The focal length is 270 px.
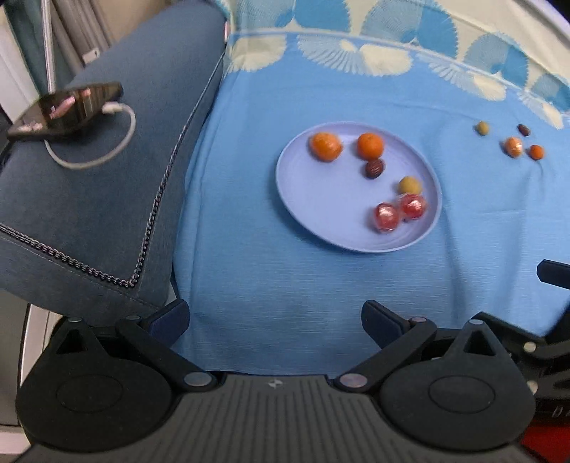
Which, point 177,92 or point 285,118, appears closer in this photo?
point 177,92

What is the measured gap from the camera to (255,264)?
269mm

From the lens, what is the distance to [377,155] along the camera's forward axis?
0.31 m

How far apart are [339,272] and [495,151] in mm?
383

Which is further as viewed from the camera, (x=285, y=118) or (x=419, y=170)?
(x=285, y=118)

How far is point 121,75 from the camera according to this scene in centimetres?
22.9

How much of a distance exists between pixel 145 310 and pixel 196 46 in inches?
16.00

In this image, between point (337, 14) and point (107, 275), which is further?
point (337, 14)

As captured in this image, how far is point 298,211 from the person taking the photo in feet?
0.94

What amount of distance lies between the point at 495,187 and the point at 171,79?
48.9 centimetres

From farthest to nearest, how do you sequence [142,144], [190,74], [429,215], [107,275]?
1. [190,74]
2. [429,215]
3. [142,144]
4. [107,275]

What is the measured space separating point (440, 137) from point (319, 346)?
36.7 centimetres

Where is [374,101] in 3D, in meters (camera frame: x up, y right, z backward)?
(0.237, 0.168, -0.397)

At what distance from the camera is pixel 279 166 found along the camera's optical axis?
0.30 metres

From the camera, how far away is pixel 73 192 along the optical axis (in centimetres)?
16.3

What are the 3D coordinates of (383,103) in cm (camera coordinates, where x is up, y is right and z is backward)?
(23.4, 18.4, -39.3)

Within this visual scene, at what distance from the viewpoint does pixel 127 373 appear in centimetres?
5.5

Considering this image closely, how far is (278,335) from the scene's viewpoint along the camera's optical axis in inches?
9.29

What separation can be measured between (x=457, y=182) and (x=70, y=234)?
0.44 metres

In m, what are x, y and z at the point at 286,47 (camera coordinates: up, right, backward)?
(0.438, 0.020, -0.495)

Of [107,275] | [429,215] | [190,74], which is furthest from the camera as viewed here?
[190,74]

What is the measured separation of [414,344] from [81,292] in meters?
0.21

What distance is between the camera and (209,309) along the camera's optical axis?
249 mm
